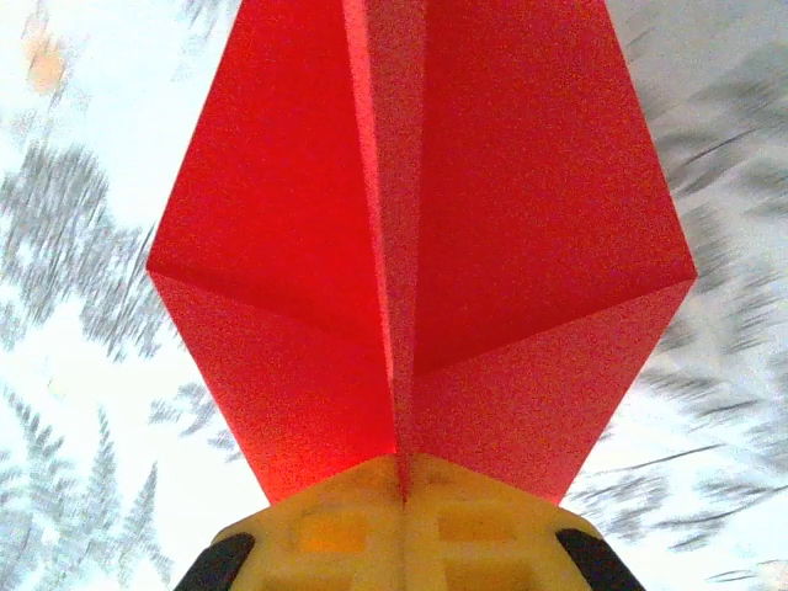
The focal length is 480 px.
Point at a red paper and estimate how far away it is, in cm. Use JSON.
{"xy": [523, 271], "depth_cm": 8.8}
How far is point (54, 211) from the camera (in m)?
0.15
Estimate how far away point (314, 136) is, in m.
0.09
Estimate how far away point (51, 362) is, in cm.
16.3
